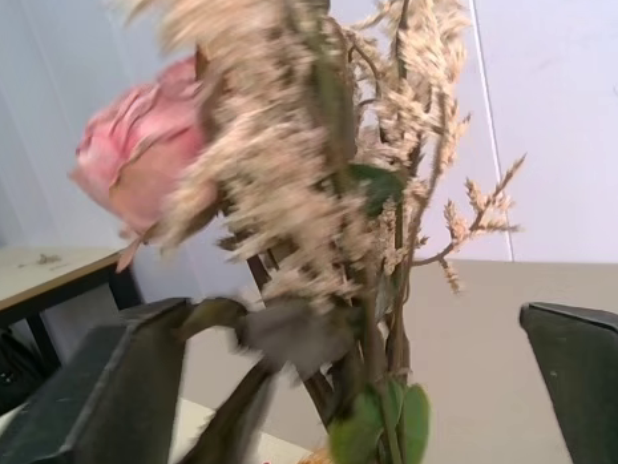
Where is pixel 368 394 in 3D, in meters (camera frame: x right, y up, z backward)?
(0.014, -0.037, -0.118)

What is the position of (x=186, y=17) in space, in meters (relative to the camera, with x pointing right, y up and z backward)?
(-0.021, 0.038, -0.095)

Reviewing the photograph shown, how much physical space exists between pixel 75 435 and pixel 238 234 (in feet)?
0.166

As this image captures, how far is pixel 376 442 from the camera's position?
12.2 centimetres

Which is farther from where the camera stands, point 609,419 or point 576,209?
point 576,209

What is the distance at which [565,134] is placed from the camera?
1.838 ft

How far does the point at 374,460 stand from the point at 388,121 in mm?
82

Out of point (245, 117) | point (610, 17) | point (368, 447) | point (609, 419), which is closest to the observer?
point (609, 419)

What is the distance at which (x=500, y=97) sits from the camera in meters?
0.595

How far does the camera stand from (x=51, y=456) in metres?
0.057

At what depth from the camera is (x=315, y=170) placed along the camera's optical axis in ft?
0.323

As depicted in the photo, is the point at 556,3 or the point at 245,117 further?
the point at 556,3

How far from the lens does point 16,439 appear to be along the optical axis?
0.060 m

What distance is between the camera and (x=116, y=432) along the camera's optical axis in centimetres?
6.6

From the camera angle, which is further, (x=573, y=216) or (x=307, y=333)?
(x=573, y=216)

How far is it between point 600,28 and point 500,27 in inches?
3.95

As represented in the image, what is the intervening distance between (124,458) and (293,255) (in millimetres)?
46

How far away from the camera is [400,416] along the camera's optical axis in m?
0.125

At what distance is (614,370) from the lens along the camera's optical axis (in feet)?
0.242

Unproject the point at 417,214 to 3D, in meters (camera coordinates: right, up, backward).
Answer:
(0.027, 0.004, -0.128)

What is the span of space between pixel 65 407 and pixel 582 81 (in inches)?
23.22

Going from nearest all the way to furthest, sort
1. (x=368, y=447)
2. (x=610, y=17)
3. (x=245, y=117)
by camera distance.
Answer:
(x=245, y=117), (x=368, y=447), (x=610, y=17)
